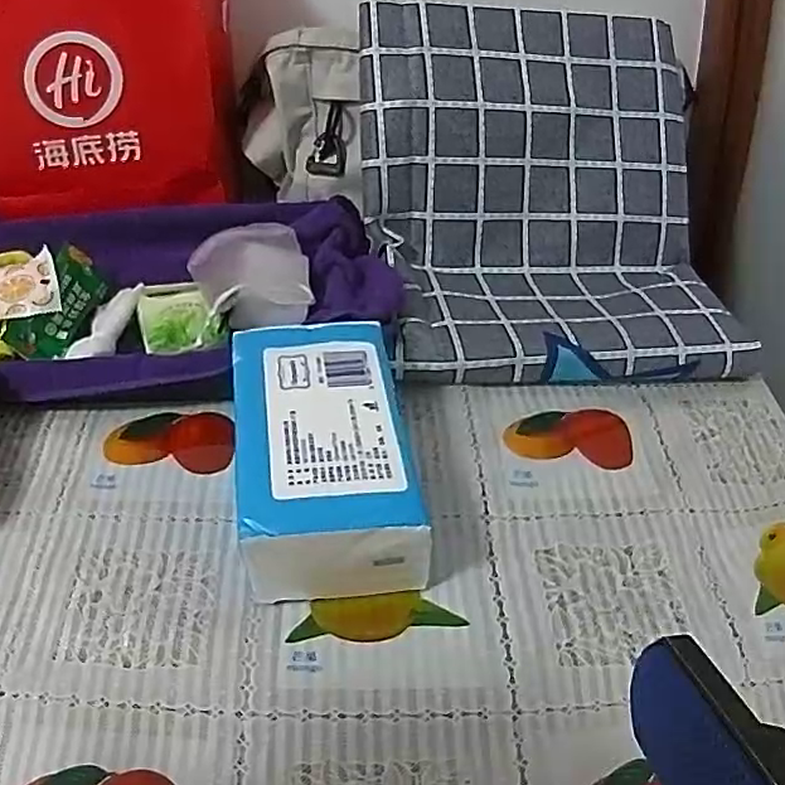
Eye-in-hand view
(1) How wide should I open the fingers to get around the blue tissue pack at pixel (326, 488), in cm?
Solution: 8.7
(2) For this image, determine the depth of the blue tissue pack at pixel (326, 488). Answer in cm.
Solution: 36.3
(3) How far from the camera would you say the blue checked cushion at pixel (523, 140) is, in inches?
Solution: 21.8
